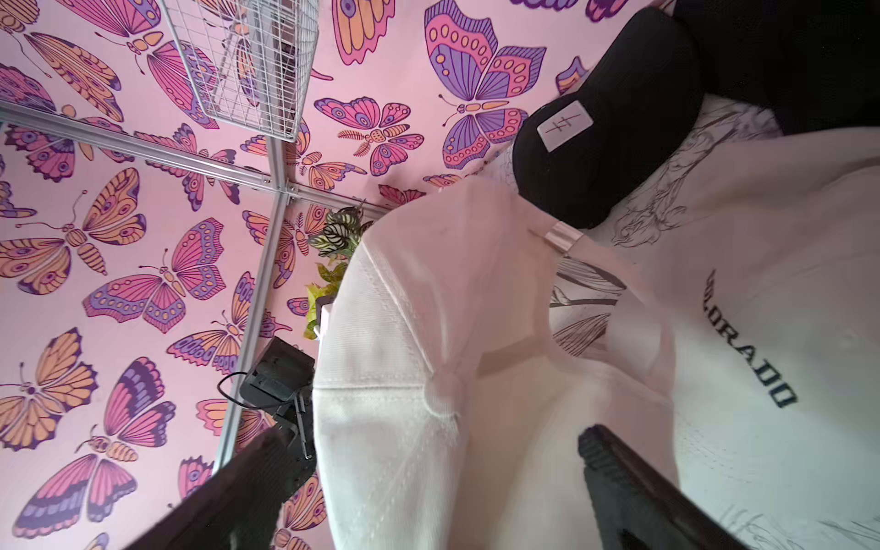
Along the approach direction, how far is the patched black cap seen at (609,142) past the fingertips, in cm?
27.0cm
How far do I shift left or right to line up with the patched black cap seen at (609,142), in cm?
17.5cm right
